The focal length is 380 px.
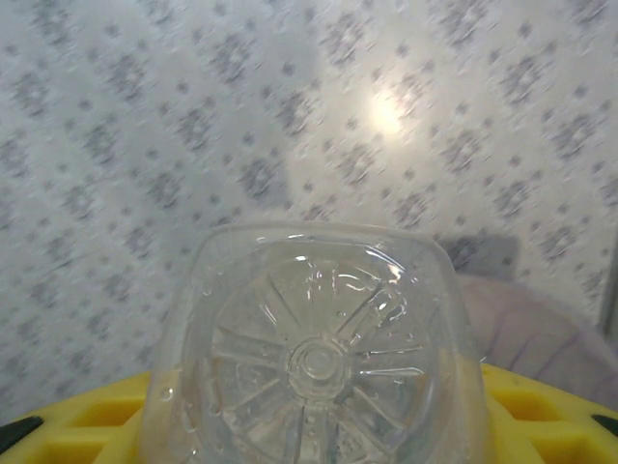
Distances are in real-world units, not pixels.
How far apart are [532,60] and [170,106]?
0.378 m

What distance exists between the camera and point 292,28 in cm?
37.2

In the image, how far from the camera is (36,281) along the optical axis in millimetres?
530

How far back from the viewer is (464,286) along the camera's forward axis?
415mm

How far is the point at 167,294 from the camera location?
20.67 inches

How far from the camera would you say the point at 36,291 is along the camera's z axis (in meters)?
0.537

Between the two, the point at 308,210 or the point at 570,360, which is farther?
the point at 308,210

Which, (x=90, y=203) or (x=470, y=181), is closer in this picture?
(x=470, y=181)

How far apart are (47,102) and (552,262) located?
2.055 feet

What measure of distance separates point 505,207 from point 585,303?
18.6cm

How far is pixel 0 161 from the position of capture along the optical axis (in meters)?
0.453

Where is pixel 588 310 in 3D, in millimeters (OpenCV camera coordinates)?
(367, 103, 492)

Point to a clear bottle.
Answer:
[314, 367]

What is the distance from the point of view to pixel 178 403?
0.070 metres

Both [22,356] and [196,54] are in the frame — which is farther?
[22,356]

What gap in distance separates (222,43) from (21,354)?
1.893 ft

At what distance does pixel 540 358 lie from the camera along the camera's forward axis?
375mm

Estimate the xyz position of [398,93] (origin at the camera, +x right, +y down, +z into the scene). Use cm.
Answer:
(9.2, -14.5, 39.2)
